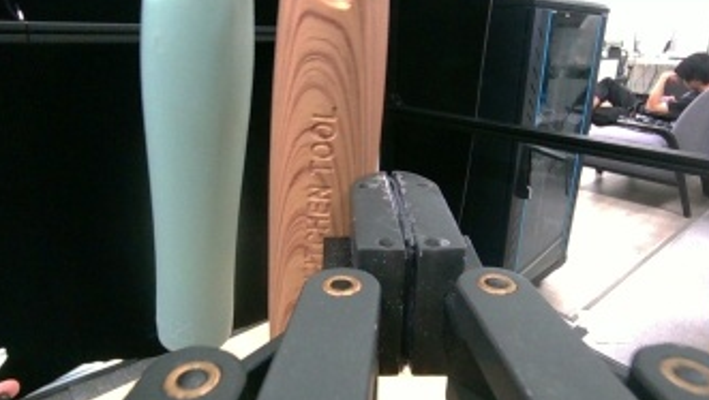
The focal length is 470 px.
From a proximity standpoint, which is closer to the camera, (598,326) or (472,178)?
(472,178)

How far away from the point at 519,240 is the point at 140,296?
1.256 m

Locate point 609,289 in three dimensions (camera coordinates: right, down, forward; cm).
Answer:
(109.2, 38.5, 196.5)

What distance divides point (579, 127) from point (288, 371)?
6.844 feet

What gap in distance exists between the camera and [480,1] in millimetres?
1269

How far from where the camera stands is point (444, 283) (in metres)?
0.082

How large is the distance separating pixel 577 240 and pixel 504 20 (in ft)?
4.969

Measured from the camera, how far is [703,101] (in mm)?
2724

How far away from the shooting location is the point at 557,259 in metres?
2.081

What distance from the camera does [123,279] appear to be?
1198 millimetres

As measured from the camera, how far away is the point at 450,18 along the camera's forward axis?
1.320m

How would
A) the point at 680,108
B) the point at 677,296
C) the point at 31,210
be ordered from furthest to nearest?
1. the point at 680,108
2. the point at 677,296
3. the point at 31,210

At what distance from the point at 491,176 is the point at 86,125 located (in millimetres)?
1145

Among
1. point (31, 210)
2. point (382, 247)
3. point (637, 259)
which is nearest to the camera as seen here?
point (382, 247)

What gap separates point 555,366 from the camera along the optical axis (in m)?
0.055

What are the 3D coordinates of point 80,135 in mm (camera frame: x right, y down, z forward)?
(-607, -143, 1038)

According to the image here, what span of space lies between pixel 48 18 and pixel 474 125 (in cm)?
99.5

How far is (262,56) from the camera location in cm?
118.5

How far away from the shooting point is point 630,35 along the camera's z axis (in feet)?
13.517

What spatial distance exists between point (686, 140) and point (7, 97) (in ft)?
10.728

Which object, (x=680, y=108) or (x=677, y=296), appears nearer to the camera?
(x=677, y=296)

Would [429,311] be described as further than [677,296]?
No

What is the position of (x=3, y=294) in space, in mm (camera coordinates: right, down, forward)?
(-777, 209, 1038)
